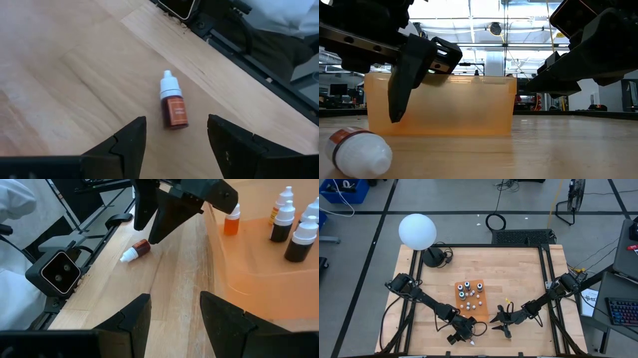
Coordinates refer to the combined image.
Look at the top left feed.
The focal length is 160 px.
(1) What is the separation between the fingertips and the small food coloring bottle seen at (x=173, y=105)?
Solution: 1.3 cm.
